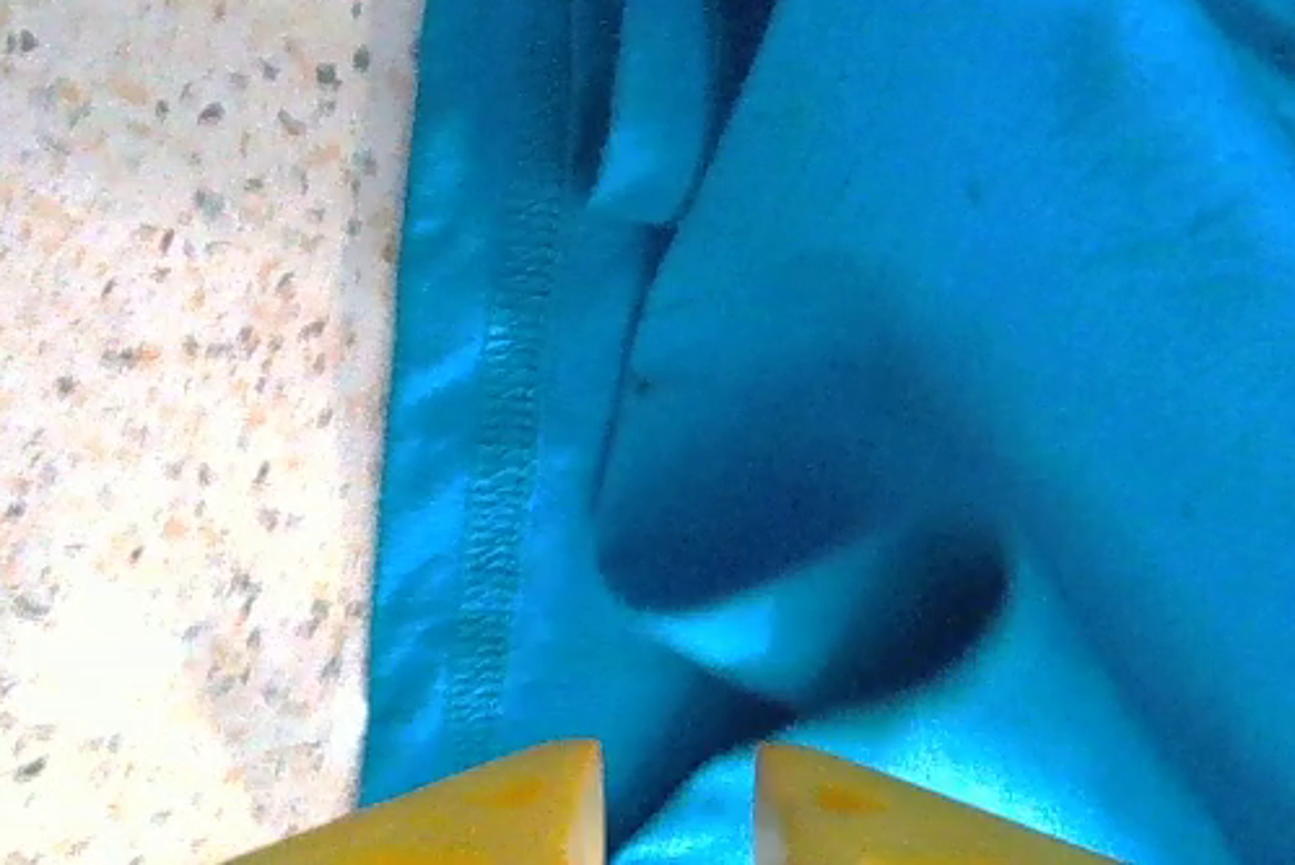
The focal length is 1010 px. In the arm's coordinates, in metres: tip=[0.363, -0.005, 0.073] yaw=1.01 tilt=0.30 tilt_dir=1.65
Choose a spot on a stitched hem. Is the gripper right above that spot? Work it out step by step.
Stitched hem: at (502, 481)
Spot straight below the gripper: (580, 547)
Gap right in the picture ≈ -0.011 m
Gap up in the picture ≈ 0.011 m
Picture right, in the arm's axes = (cos(yaw), sin(yaw)) = (cos(1.01), sin(1.01)) = (0.532, 0.847)
Picture up, in the arm's axes = (-sin(yaw), cos(yaw)) = (-0.847, 0.532)
Move = gap right × picture right + gap up × picture up = -0.011 × (0.532, 0.847) + 0.011 × (-0.847, 0.532) = (-0.015, -0.003) m
Target = tip + move = (0.363, -0.005) + (-0.015, -0.003) = (0.348, -0.008) m
Distance to move = √((-0.015)² + (-0.003)²) = 0.015 m
Lined up (within 0.02 m)? 0.015 < 0.02, so yes
